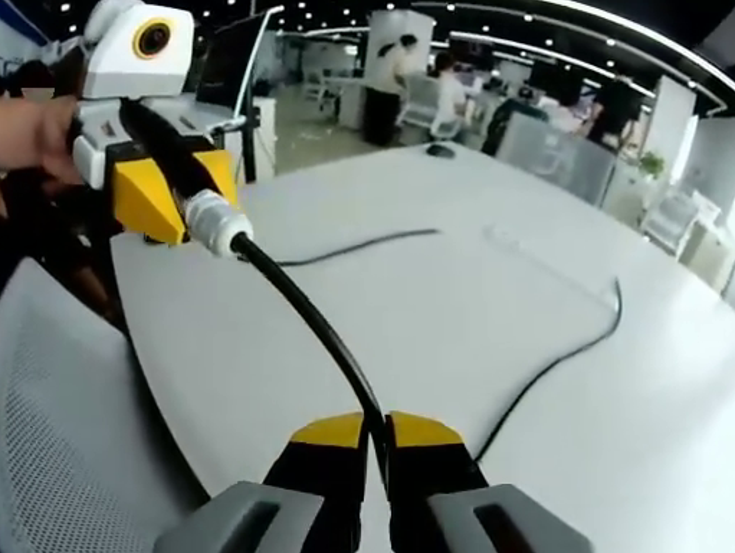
Q1. camera to the spot at (406, 111) longer than camera to the spot at (519, 311)?
A1. Yep.

Q2. What distance separates the spot at (179, 313) from the camera? Answer in inches.
A2. Approximately 12.7 inches.

Q3. How much extra distance from the camera does the spot at (194, 277) have compared with the spot at (259, 327)? Answer in inches.
A3. Approximately 1.9 inches.

Q4. What's the distance to the spot at (498, 429) from the camera position? Answer in inches.
A4. Approximately 10.0 inches.

Q5. Find out if the spot at (560, 317) is farther than 8.4 inches from the camera
A5. Yep.

Q6. How far is the spot at (406, 111) away from the spot at (560, 317)? Answer in inches.
A6. Approximately 118.2 inches.

